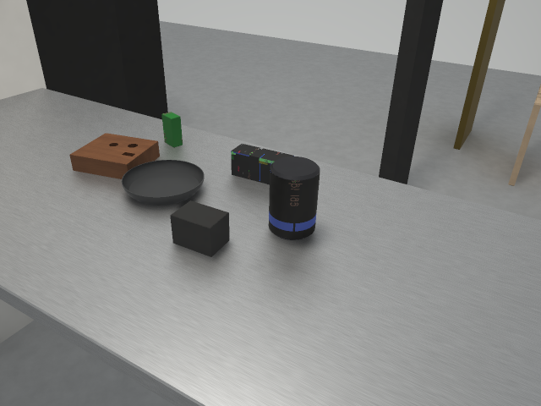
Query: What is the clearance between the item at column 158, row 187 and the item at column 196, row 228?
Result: ~7 centimeters
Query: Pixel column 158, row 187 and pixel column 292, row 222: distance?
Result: ~28 centimeters
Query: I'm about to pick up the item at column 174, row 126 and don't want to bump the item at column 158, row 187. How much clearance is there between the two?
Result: ~11 centimeters
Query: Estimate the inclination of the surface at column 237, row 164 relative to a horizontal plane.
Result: ~90°
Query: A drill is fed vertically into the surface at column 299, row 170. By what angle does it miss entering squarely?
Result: ~0°
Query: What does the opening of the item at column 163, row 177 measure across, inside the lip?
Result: ~14 centimeters
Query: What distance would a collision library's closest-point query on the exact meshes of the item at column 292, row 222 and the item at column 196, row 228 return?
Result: ~7 centimeters
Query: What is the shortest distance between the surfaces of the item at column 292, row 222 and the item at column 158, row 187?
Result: ~15 centimeters
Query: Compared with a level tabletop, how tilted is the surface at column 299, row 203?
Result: ~90°
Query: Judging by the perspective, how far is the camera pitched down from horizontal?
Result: ~31°
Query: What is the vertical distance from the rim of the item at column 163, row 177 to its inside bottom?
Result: ~2 centimeters
